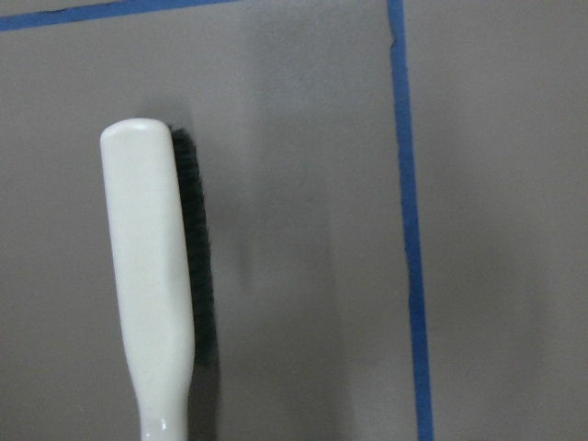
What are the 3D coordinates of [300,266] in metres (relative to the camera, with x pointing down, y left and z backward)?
(0.031, -0.004, -0.276)

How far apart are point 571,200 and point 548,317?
7.4 cm

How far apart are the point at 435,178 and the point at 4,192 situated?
29.1 cm

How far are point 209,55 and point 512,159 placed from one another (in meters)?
0.205

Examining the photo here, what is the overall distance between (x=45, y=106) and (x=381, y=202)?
236 mm

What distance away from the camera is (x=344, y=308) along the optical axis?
274mm

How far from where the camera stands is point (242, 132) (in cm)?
27.9

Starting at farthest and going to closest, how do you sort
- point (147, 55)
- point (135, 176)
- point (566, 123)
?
point (147, 55)
point (566, 123)
point (135, 176)

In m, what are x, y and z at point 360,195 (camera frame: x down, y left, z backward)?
(-0.015, -0.042, -0.273)

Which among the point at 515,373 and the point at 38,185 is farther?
the point at 38,185

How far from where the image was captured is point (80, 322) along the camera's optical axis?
289mm

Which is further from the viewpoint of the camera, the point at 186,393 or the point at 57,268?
the point at 57,268

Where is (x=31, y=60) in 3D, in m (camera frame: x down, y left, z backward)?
(-0.109, 0.181, -0.290)

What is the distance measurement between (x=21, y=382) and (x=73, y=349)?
0.045 metres

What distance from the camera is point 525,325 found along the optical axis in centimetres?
26.5

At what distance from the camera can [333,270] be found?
0.900ft

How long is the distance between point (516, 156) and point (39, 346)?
0.340m

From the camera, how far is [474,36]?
26.6 cm

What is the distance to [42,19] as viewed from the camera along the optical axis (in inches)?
11.40

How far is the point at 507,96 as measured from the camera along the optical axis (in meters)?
0.265

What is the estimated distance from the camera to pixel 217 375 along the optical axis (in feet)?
0.921

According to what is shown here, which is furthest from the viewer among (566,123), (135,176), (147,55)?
(147,55)

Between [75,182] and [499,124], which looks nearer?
[499,124]
